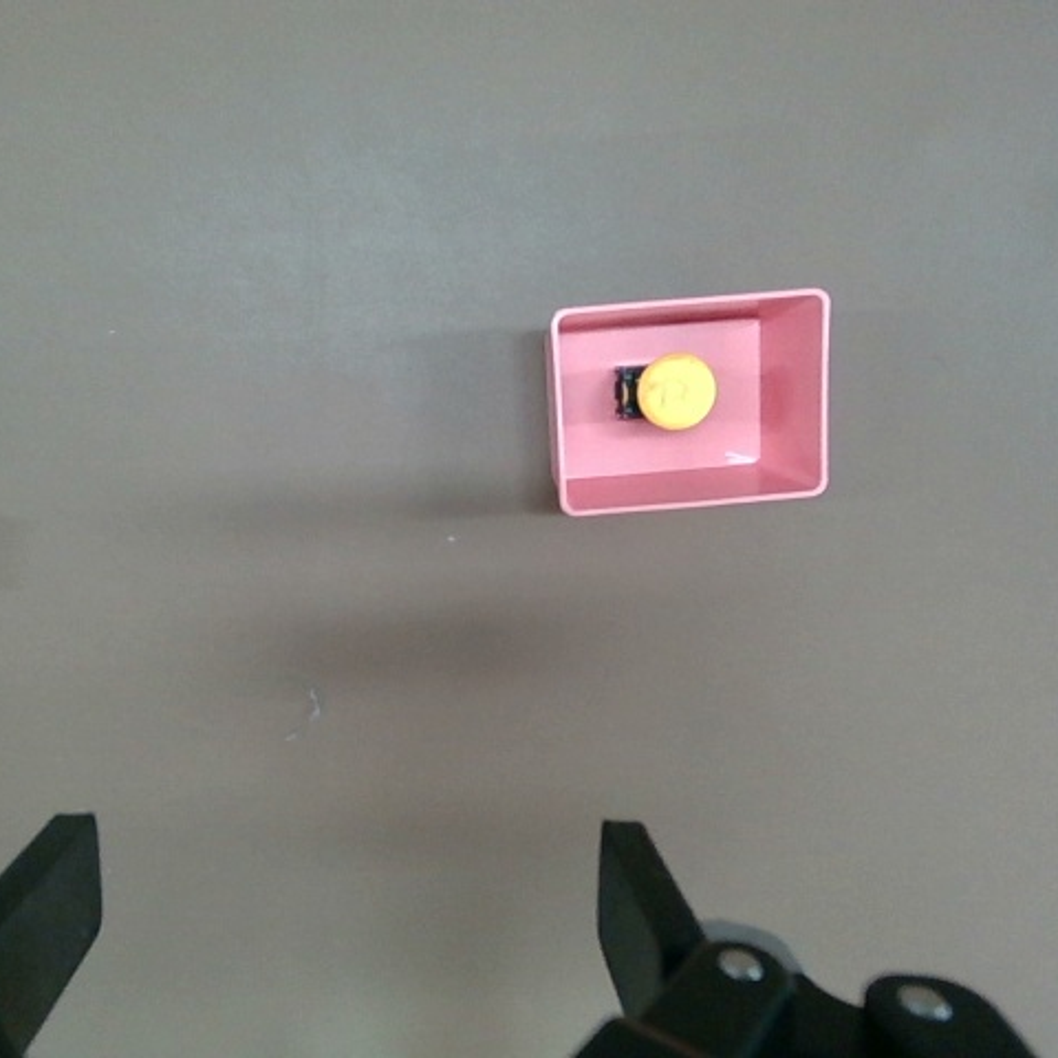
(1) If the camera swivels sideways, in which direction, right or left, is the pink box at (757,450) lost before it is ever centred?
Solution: Left
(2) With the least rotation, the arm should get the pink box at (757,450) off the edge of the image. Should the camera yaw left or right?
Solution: Left
